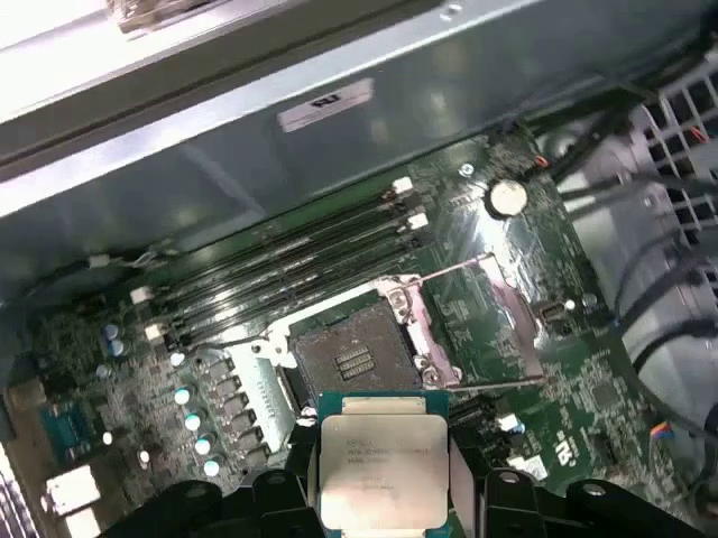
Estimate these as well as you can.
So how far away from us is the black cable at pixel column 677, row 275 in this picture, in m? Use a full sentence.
The black cable at pixel column 677, row 275 has a depth from the camera of 0.190 m.
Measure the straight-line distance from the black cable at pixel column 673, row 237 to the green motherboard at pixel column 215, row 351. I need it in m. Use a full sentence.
The real-world distance between the black cable at pixel column 673, row 237 and the green motherboard at pixel column 215, row 351 is approximately 0.277 m.
